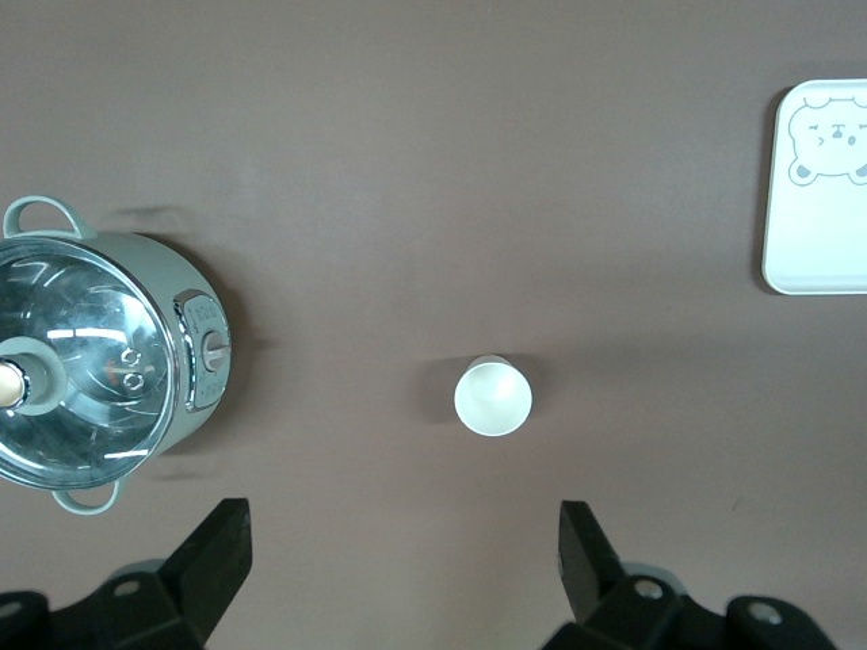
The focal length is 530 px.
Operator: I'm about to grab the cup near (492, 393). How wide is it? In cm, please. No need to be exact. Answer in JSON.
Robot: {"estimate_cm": 7}
